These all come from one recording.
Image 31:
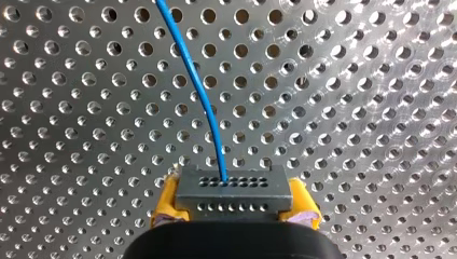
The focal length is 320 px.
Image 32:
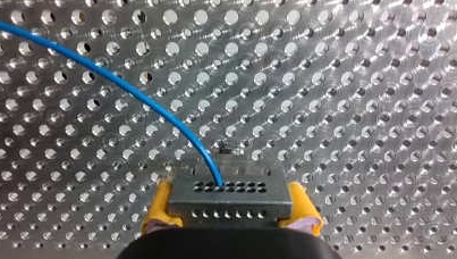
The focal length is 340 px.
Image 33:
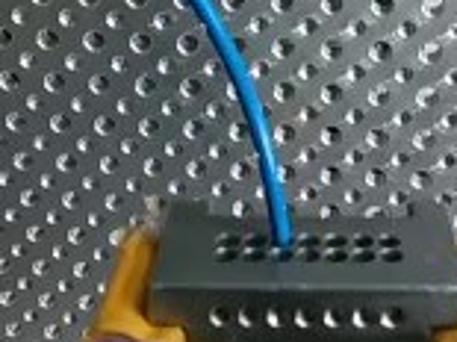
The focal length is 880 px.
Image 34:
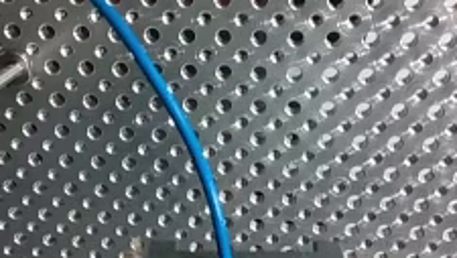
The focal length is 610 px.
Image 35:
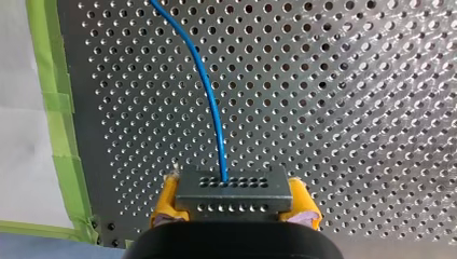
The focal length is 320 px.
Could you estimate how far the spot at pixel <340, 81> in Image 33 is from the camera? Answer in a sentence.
The spot at pixel <340, 81> in Image 33 appears at a camera distance of 36.5 centimeters.
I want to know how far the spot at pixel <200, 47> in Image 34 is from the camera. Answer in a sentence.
The spot at pixel <200, 47> in Image 34 sits 34.8 centimeters from the camera.
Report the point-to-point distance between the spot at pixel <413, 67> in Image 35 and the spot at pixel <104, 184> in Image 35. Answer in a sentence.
A string stretched from the spot at pixel <413, 67> in Image 35 to the spot at pixel <104, 184> in Image 35 would measure 41.1 centimeters.
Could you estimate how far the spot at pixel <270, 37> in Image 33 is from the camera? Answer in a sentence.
The depth of the spot at pixel <270, 37> in Image 33 is 36.1 centimeters.
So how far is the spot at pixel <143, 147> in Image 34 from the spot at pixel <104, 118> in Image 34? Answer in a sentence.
The 3D distance between the spot at pixel <143, 147> in Image 34 and the spot at pixel <104, 118> in Image 34 comes to 2.9 centimeters.
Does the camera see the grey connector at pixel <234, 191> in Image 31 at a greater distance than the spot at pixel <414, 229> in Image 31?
No
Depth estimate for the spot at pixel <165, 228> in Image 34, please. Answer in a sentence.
The image puts the spot at pixel <165, 228> in Image 34 at a depth of 39.6 centimeters.
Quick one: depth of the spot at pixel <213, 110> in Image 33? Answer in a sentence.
The image puts the spot at pixel <213, 110> in Image 33 at a depth of 38.6 centimeters.
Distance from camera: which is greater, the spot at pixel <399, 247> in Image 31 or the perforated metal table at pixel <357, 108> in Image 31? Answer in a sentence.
Comparing the perforated metal table at pixel <357, 108> in Image 31 and the spot at pixel <399, 247> in Image 31, the more distant object is the spot at pixel <399, 247> in Image 31.
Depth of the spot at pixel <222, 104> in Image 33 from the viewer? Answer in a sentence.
The image puts the spot at pixel <222, 104> in Image 33 at a depth of 38.1 centimeters.
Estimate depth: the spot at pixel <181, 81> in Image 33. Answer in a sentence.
The camera is separated from the spot at pixel <181, 81> in Image 33 by 37.8 centimeters.
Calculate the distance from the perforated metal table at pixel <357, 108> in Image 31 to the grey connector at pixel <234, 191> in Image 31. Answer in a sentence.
The direct distance between the perforated metal table at pixel <357, 108> in Image 31 and the grey connector at pixel <234, 191> in Image 31 works out to 14.6 centimeters.
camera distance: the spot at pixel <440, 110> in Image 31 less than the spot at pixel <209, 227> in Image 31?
No
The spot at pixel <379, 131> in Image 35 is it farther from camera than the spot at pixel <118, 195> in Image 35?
No
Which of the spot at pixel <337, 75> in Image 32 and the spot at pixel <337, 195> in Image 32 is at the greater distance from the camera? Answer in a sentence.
Comparing how far the spot at pixel <337, 75> in Image 32 and the spot at pixel <337, 195> in Image 32 are from the camera, the farther is the spot at pixel <337, 195> in Image 32.
